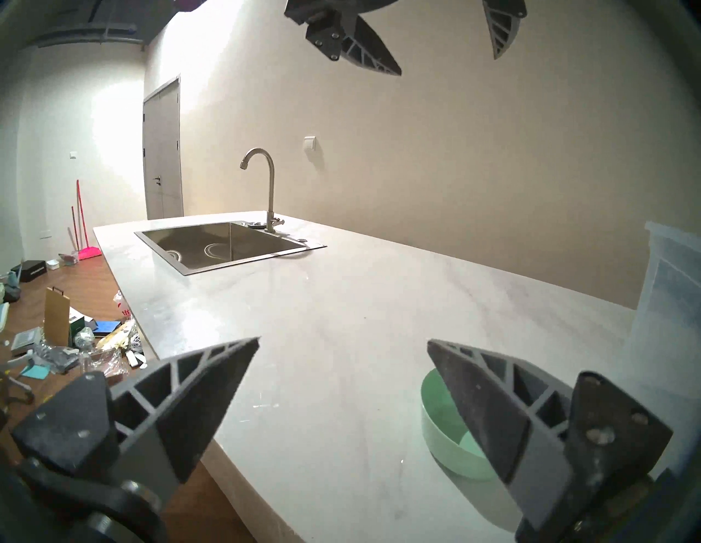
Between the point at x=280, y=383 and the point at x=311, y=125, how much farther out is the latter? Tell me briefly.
About 117 cm.
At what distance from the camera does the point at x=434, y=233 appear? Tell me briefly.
Estimated at 117 cm.
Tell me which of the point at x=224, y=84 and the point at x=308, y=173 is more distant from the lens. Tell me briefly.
I think the point at x=224, y=84.
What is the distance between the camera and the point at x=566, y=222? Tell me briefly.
Estimated at 85 cm.
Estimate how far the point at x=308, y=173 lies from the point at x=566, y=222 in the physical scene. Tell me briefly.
~129 cm
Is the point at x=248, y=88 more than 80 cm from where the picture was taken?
Yes.
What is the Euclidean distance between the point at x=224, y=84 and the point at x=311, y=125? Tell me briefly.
~105 cm
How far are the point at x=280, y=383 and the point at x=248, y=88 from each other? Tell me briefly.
Best guess: 208 cm.
